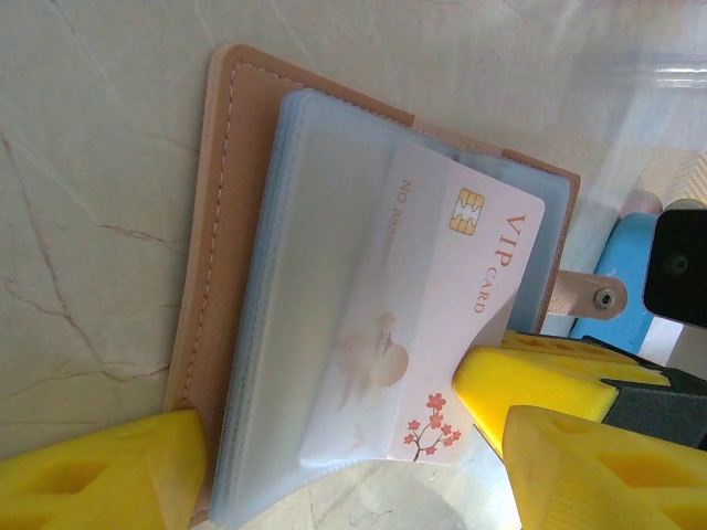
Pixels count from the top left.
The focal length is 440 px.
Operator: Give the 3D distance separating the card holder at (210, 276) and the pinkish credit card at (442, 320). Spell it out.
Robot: seven centimetres
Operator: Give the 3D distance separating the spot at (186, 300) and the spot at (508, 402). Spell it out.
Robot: nine centimetres
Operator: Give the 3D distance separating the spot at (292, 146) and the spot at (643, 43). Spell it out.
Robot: twenty-eight centimetres
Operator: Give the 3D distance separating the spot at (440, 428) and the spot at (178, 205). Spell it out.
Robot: ten centimetres
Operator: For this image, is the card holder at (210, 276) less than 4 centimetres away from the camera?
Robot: nope
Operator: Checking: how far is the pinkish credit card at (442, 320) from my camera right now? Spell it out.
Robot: twelve centimetres
